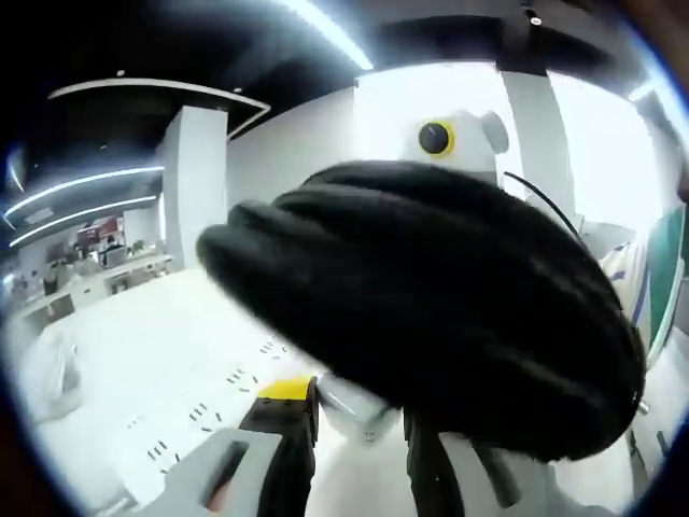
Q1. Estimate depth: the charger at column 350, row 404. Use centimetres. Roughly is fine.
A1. 9 centimetres.

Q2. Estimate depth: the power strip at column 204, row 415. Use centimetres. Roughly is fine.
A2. 11 centimetres.

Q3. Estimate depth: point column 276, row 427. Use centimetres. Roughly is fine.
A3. 6 centimetres.

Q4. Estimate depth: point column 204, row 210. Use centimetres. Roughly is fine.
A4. 207 centimetres.

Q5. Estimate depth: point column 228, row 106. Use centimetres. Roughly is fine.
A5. 201 centimetres.

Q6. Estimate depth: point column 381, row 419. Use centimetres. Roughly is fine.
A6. 8 centimetres.

